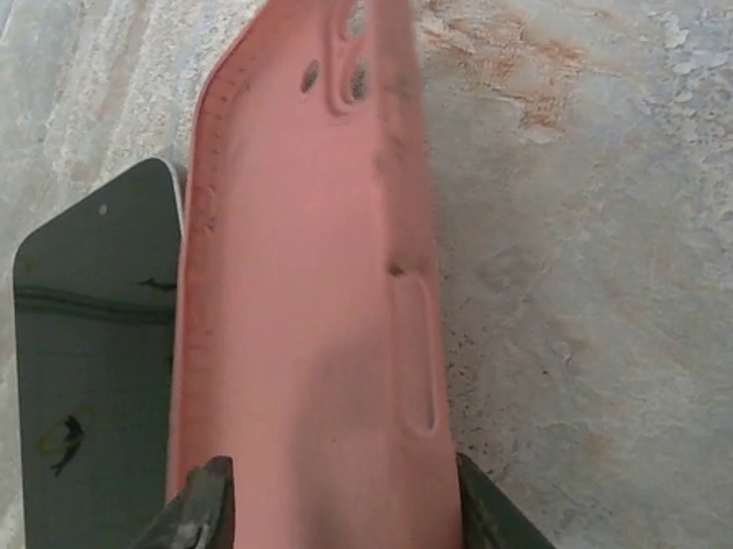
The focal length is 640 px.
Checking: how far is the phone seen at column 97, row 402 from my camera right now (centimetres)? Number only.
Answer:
16.0
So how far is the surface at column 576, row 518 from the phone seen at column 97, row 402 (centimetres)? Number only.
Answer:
11.5
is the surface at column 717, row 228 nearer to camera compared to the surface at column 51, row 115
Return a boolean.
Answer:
True
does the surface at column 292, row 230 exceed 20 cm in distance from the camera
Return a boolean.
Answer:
False
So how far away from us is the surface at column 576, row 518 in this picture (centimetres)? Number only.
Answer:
11.2
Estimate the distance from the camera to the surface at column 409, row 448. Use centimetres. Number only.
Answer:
7.9
